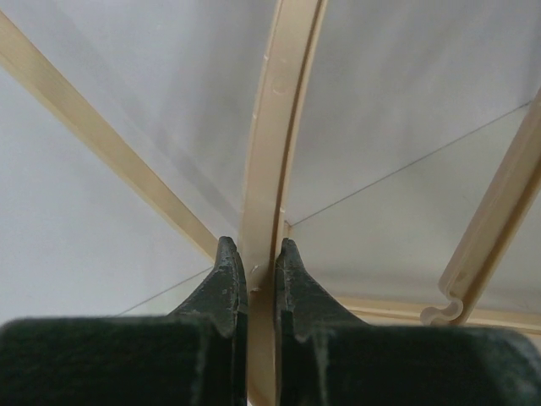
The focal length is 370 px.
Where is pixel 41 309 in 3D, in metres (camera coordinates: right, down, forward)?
(-0.391, 0.182, 0.616)

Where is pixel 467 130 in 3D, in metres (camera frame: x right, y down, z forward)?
(0.310, -0.114, 0.573)

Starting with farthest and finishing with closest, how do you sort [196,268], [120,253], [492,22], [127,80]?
[196,268] → [120,253] → [492,22] → [127,80]

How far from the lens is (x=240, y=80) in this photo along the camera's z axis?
404 mm

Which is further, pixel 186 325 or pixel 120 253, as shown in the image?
pixel 120 253

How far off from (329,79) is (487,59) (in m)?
0.223

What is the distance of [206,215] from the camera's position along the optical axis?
553 mm

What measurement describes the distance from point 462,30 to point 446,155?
0.652ft

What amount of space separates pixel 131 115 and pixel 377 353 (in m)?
0.413

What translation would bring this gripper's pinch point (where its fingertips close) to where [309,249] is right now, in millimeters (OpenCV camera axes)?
(66, 58, 444)

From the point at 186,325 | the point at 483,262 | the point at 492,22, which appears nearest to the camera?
the point at 186,325

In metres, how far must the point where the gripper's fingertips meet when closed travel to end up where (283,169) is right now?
0.051

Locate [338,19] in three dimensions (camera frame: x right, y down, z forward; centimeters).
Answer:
(7.2, -19.4, 38.3)

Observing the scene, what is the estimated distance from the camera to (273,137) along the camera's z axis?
0.345 ft

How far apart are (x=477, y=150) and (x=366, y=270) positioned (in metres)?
0.254

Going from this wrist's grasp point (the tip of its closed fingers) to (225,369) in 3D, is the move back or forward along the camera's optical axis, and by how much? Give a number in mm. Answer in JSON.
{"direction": "back", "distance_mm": 103}

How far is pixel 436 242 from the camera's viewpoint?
514mm

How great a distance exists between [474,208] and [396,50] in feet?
0.822

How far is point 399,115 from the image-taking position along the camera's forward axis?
20.09 inches

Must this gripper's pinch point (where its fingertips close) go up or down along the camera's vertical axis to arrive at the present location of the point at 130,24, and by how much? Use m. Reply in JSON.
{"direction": "up", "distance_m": 0.180}

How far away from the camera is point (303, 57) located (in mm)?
99

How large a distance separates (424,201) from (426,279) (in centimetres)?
12.3

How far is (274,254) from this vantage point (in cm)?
11.3

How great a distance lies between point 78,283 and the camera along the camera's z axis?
59.1cm

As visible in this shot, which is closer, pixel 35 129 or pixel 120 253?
pixel 35 129

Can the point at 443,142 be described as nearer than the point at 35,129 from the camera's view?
No

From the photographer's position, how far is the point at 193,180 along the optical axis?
1.620 ft
